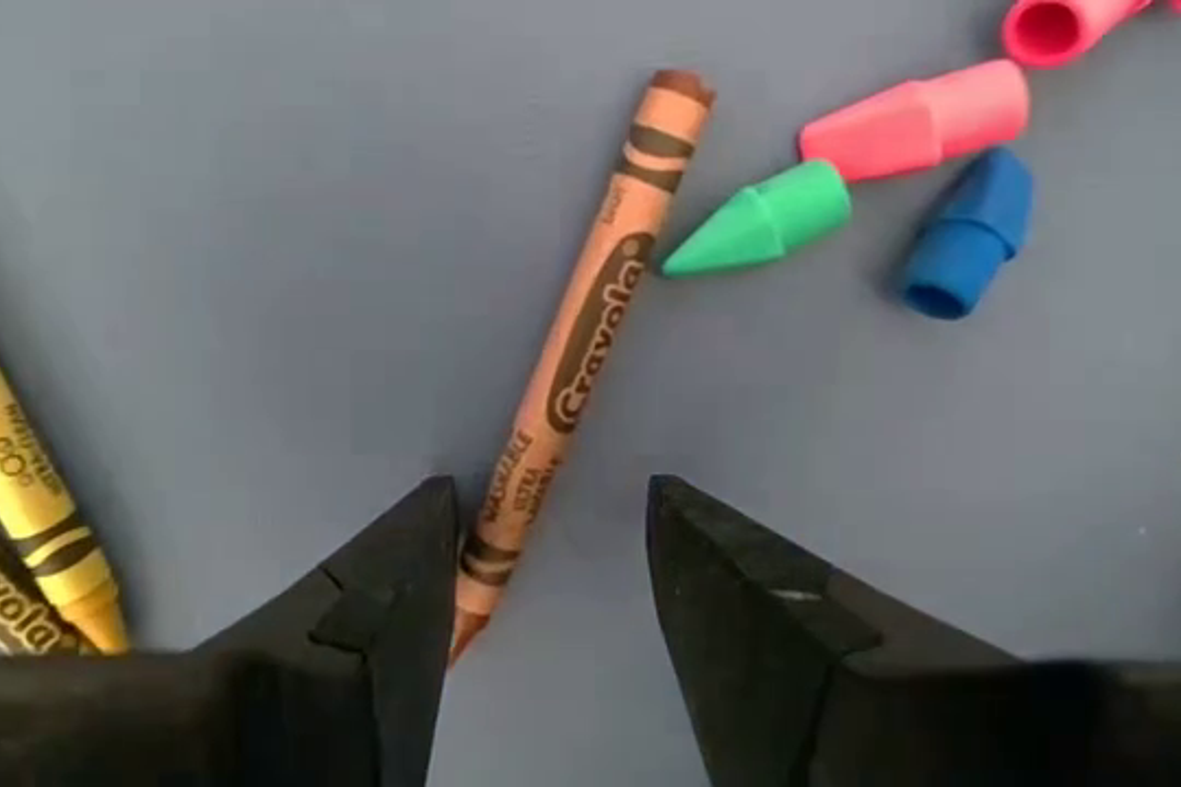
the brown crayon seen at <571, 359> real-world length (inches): 3.5
